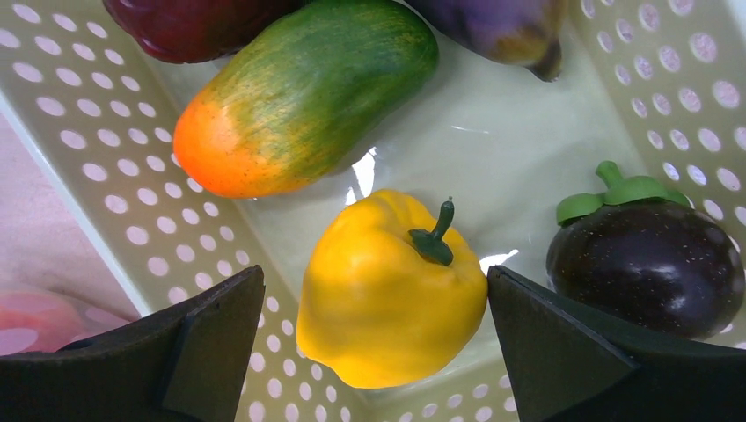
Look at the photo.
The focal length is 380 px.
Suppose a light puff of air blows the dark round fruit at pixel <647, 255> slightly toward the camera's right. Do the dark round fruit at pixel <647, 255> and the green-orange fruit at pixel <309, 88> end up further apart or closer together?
further apart
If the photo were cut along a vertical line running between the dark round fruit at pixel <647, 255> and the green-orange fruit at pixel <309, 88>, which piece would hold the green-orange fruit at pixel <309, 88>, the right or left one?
left
